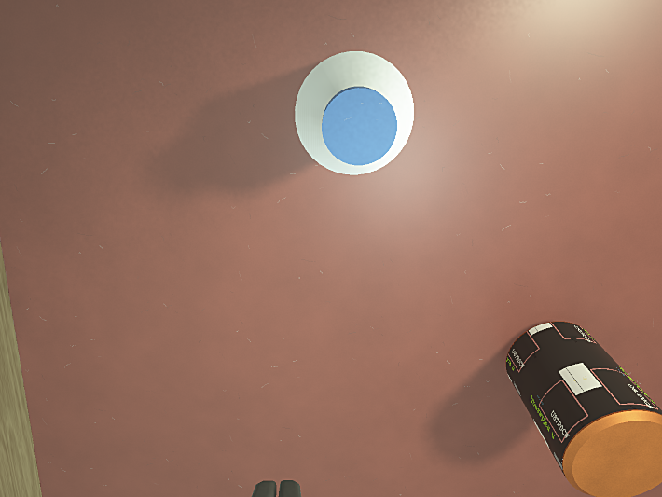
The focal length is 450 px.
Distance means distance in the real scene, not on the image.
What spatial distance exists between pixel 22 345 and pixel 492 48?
43.0cm

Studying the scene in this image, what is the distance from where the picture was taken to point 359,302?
36.5cm

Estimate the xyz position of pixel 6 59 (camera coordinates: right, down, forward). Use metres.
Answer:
(-0.212, -0.124, 0.296)

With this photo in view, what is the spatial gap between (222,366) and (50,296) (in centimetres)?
14.8

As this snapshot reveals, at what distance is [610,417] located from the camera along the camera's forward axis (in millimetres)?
274

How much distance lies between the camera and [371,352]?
38.4cm

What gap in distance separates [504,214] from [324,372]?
197mm

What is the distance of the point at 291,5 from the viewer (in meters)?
0.28

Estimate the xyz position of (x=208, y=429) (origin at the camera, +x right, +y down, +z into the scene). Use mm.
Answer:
(-113, 166, 416)

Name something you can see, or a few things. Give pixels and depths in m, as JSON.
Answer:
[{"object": "can", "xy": [589, 411], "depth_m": 0.283}, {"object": "bottle", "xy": [354, 113], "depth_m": 0.177}]

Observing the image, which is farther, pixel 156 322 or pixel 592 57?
pixel 156 322

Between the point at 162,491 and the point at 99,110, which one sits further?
the point at 162,491

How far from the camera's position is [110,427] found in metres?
0.41

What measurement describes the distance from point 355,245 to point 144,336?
192 mm

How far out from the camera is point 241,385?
1.302 ft

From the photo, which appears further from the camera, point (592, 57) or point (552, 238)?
point (552, 238)

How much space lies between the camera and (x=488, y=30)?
0.29 metres

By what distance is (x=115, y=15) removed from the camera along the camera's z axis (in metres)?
0.29
